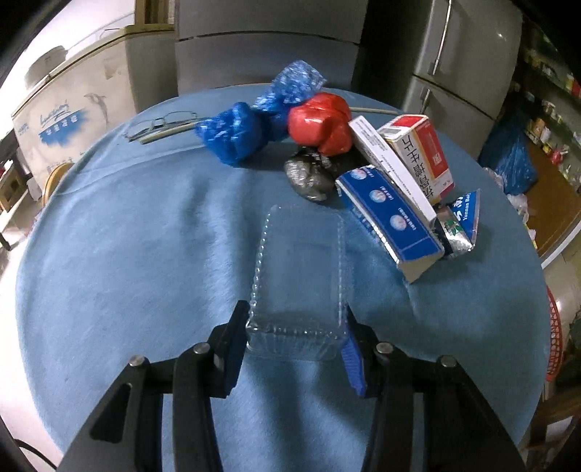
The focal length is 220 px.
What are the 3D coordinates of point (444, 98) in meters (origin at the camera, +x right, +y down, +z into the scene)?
(0.589, -0.572, 0.544)

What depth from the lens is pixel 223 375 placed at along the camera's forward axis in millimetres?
64

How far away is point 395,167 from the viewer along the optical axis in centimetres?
15.2

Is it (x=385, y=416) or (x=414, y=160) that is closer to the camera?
(x=385, y=416)

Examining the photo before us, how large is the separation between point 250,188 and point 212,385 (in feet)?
0.578

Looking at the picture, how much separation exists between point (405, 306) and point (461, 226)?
0.108 metres

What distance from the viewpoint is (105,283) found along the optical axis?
5.18 inches

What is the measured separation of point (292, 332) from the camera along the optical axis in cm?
8.9

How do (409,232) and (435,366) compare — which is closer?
(435,366)

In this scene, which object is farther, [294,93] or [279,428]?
[294,93]

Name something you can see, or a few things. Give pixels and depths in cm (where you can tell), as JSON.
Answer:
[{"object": "grey wad", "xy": [308, 178], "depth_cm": 18.8}, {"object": "blue box", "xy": [390, 214], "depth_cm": 13.0}, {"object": "white box", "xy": [393, 170], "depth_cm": 15.3}, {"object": "red bag", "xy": [321, 121], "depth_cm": 15.1}, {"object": "clear tray", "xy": [299, 268]}, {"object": "red-and-white box", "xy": [422, 156], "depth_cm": 15.6}]

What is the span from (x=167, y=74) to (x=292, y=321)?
1.180 meters

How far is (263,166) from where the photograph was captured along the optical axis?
0.748ft

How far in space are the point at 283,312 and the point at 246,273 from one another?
0.211 ft

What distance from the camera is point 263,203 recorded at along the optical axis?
7.61 inches

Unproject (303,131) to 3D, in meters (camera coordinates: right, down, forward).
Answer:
(0.011, -0.095, 0.164)

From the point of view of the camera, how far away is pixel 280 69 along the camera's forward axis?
525mm

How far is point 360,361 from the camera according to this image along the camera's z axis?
0.233 ft
